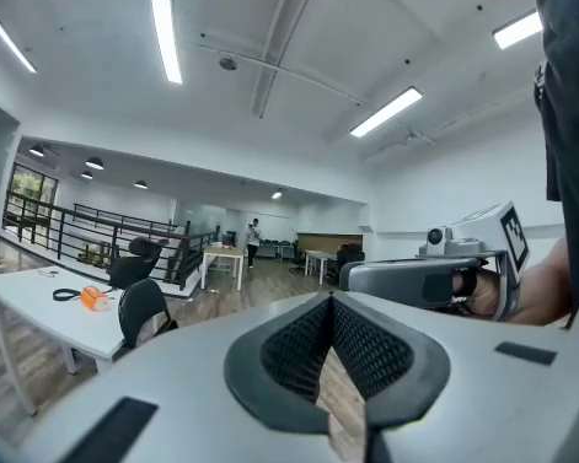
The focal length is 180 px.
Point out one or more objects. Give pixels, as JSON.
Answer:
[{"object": "folding chair", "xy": [140, 315]}]

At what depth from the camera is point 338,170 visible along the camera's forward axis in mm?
3693

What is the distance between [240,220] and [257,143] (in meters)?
4.099

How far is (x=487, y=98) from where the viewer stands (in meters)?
1.145

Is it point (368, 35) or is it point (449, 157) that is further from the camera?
point (449, 157)

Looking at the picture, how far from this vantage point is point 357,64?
165.0 cm

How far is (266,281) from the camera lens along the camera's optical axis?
15.733 feet

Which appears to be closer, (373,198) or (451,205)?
(451,205)

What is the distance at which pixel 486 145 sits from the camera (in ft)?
4.841

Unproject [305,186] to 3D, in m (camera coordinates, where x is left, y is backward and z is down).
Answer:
(-0.297, -3.497, -0.884)

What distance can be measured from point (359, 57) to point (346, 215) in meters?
3.912

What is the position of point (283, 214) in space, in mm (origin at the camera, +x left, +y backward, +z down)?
(245, -7091, -654)

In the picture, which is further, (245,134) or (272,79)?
(245,134)

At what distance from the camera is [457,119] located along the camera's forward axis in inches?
62.88

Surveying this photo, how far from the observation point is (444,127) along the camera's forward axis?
1.848 meters

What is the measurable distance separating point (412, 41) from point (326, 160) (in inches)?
105.53

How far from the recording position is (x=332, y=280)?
523.7cm

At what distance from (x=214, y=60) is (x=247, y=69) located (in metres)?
0.546
